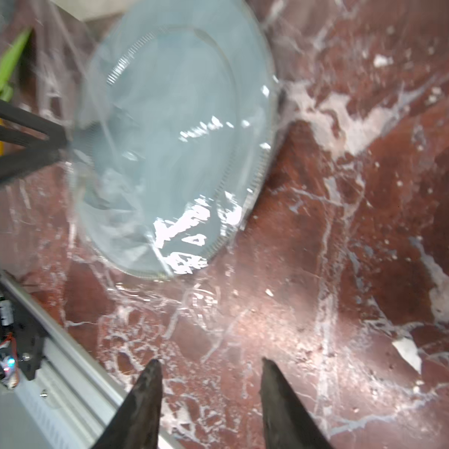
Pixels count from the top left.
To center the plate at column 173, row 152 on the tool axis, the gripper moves 3.1 centimeters to the left and 4.6 centimeters up.
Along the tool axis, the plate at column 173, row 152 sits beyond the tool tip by 14.8 centimeters.
